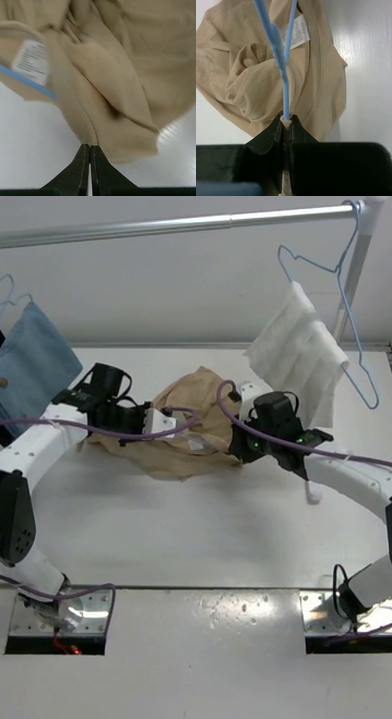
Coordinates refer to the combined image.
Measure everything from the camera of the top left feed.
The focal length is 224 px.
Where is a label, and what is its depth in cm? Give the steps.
Pixel: (30, 63)
Edges: (27, 77), (43, 45)
Size in pixels = √((43 − 27)² + (77 − 45)²) = 36 px
Actual size ≈ 3.1 cm
Depth = focal length × actual size / size in pixels = 224 × 3.1 / 36 = 19.3 cm
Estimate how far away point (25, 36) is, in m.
0.187
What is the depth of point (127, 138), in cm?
21.4
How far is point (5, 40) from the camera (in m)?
0.184
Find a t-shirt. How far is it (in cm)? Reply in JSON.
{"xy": [169, 57], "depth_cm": 24.4}
